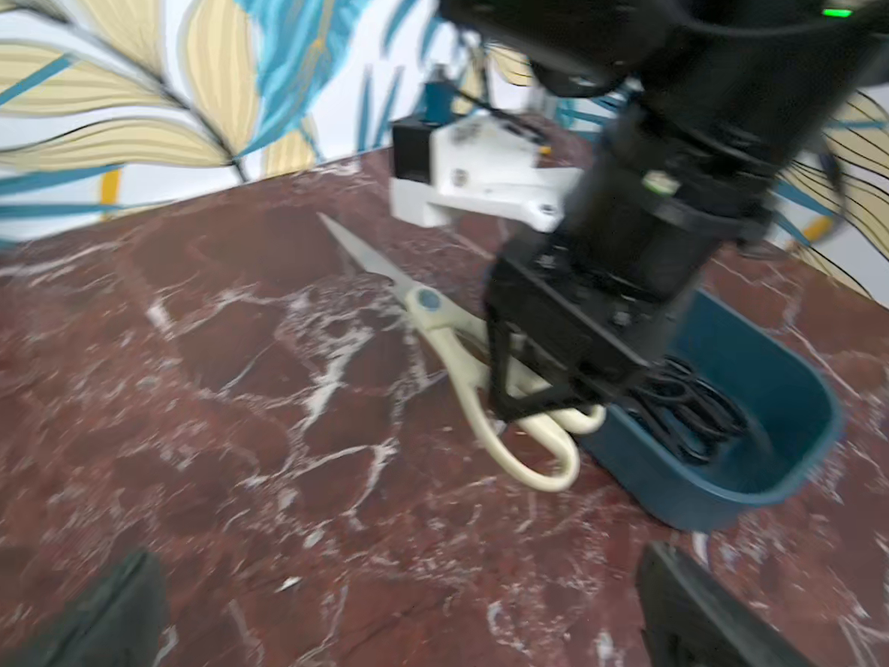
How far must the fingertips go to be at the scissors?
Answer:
7.3 inches.
